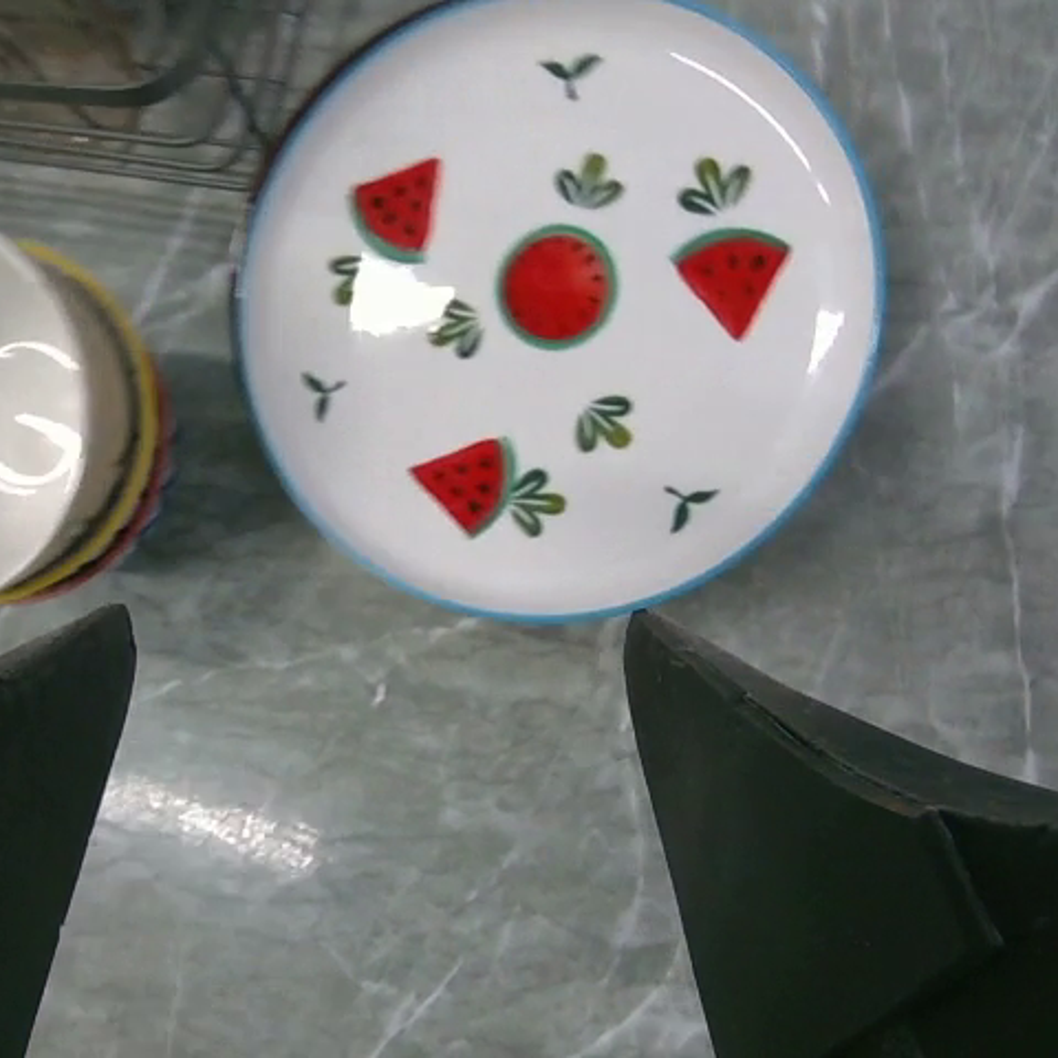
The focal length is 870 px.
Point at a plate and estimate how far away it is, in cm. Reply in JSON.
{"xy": [560, 270], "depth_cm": 29.0}
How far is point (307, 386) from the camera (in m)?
0.307
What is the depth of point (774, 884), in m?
0.089
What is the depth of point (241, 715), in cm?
34.2
